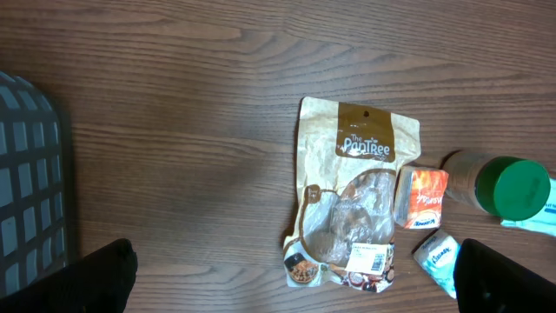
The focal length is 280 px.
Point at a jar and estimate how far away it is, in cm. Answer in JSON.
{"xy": [500, 183], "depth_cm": 28.6}
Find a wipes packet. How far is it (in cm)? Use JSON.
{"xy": [541, 223], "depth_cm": 35.2}
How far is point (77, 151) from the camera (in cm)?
31.2
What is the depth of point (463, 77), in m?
0.354
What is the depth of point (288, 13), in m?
0.319
